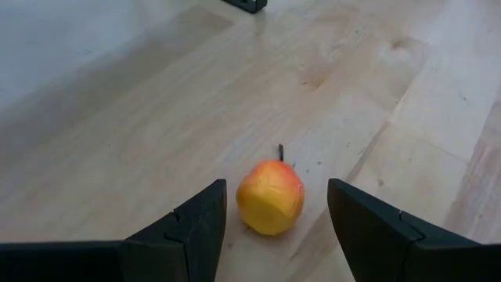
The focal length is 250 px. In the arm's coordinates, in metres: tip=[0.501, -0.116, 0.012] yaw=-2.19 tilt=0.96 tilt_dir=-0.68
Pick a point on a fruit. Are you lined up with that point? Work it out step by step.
Fruit: at (270, 192)
Spot straight below the gripper: (275, 188)
Offset right in the picture ≈ -0.003 m
Offset up in the picture ≈ -0.006 m
Picture right, in the arm's axes = (cos(yaw), sin(yaw)) = (cos(-2.19), sin(-2.19)) = (-0.580, -0.814)
Picture up, in the arm's axes = (-sin(yaw), cos(yaw)) = (0.814, -0.580)
Move = offset right · picture right + offset up · picture up = -0.003 · (-0.580, -0.814) + (-0.006) · (0.814, -0.580) = (-0.003, 0.006) m
New position = tip + move = (0.501, -0.116) + (-0.003, 0.006) = (0.498, -0.110) m
Length of the move = √((-0.003)² + 0.006²) = 0.007 m
Lined up (within 0.02 m)? 0.007 < 0.02, so yes
